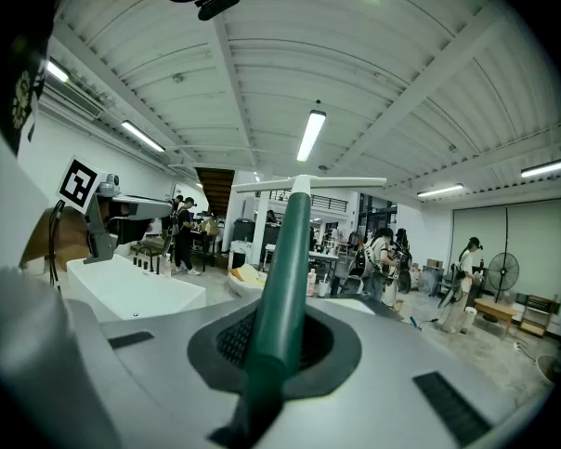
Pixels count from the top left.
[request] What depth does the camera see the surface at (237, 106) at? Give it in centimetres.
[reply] Approx. 145.5 cm
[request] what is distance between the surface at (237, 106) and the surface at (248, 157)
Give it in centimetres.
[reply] Approx. 187.7 cm
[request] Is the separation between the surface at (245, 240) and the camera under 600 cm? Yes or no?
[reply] Yes
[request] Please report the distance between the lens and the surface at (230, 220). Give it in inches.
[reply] Approx. 147.6 in
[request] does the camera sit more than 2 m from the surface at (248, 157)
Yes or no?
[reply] Yes
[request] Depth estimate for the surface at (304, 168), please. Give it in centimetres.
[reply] Approx. 355.2 cm
